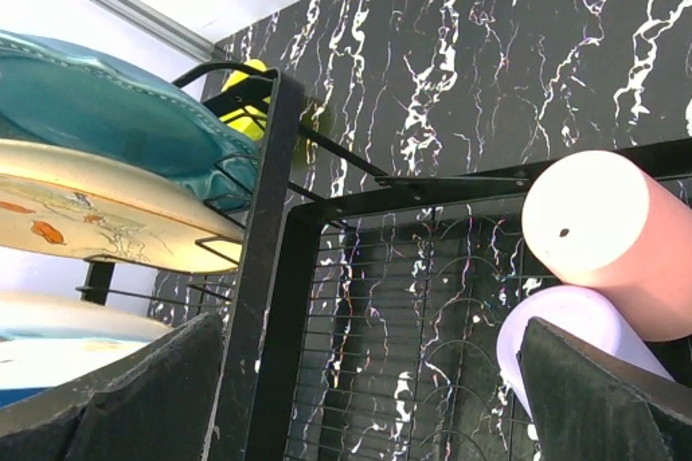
When the cream-orange plate at pixel x=22, y=195 and the dish rack at pixel x=376, y=428 are compared by distance to the fingertips, the closer is the cream-orange plate.
Relative to the gripper, the teal plate at pixel x=7, y=85 is on the left.
To be level with the teal plate at pixel x=7, y=85, the gripper must still advance 6.4 in.
